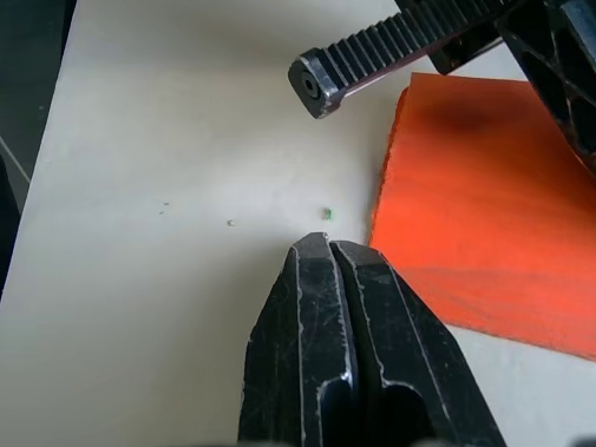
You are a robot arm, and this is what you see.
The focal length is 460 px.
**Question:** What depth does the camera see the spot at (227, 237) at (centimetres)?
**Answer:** 11.6

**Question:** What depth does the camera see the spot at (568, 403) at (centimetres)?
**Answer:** 9.0

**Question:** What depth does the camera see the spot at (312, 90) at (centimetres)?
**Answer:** 10.0

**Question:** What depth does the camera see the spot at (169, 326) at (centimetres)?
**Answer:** 10.4

